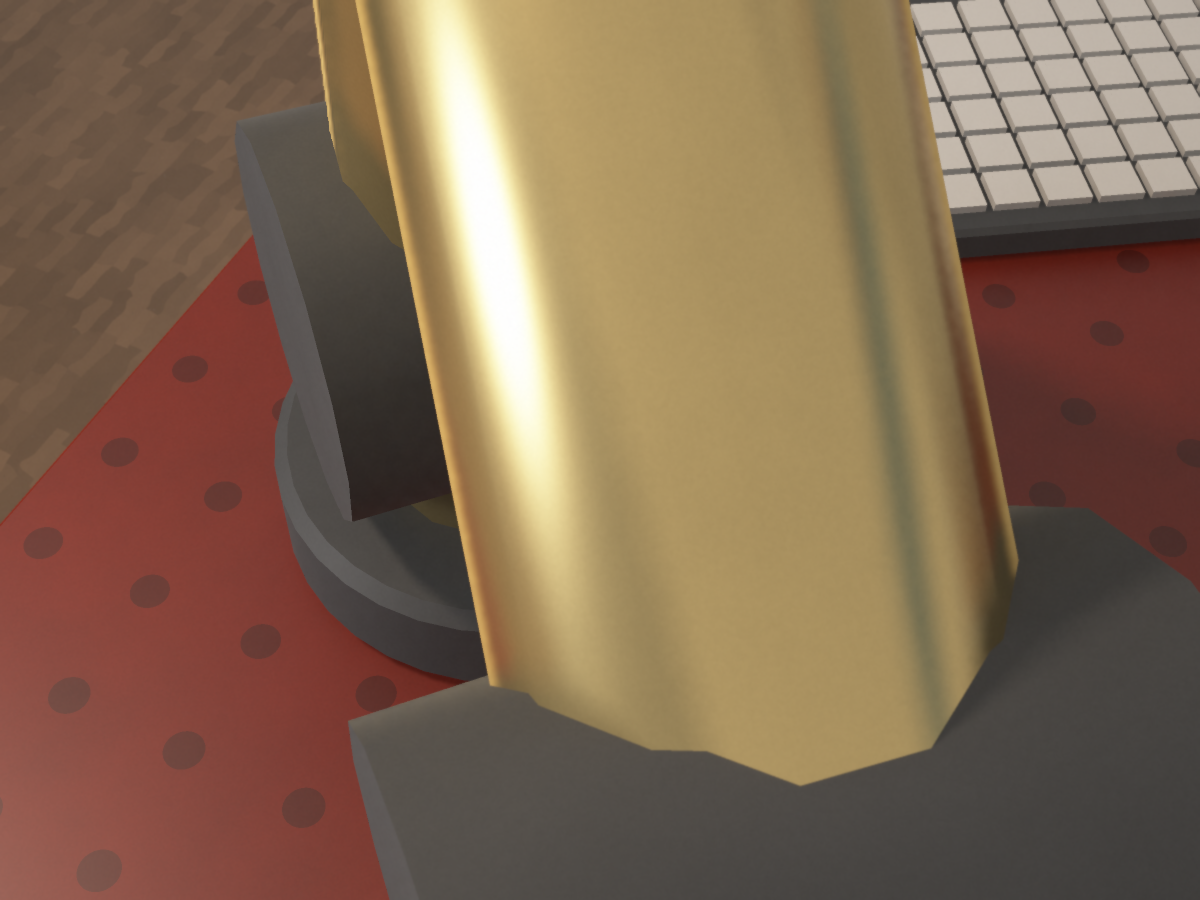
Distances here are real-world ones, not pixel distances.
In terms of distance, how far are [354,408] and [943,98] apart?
1.033 feet

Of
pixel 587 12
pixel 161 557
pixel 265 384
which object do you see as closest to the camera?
pixel 587 12

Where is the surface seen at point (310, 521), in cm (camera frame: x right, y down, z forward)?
(-7.9, 1.9, 42.1)

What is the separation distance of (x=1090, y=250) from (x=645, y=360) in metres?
0.40

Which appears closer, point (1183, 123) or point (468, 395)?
point (468, 395)

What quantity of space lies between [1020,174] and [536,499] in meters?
0.39

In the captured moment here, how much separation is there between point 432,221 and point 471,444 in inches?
1.18

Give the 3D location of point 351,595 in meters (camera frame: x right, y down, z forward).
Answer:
(-0.067, 0.039, 0.416)

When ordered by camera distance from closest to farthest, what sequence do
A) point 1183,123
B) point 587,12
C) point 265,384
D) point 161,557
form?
point 587,12 < point 161,557 < point 265,384 < point 1183,123

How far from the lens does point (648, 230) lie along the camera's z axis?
0.617ft

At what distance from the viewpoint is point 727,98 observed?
0.618ft

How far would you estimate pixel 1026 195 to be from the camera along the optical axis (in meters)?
0.53

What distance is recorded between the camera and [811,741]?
0.615 feet

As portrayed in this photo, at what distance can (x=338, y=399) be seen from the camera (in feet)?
1.10

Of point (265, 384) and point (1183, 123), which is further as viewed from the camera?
point (1183, 123)

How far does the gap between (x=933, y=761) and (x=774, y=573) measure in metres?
0.03

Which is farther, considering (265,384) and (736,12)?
(265,384)

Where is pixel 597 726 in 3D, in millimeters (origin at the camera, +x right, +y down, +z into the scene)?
(0, 35, 196)

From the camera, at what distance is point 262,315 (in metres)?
0.51

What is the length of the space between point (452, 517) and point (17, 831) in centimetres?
13.8

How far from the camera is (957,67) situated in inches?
22.61

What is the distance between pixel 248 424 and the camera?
0.48 m

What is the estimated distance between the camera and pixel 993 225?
0.53 m
